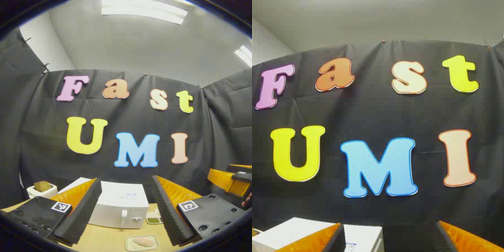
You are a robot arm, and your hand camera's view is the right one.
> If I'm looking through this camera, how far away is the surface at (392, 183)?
Its depth is about 30 inches.
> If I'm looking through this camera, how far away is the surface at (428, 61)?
Its depth is about 37 inches.
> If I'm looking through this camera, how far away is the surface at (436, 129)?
Its depth is about 32 inches.
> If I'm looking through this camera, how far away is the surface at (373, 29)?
Its depth is about 80 inches.
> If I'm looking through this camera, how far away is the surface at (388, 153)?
Its depth is about 32 inches.
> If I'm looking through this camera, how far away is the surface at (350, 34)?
Its depth is about 84 inches.
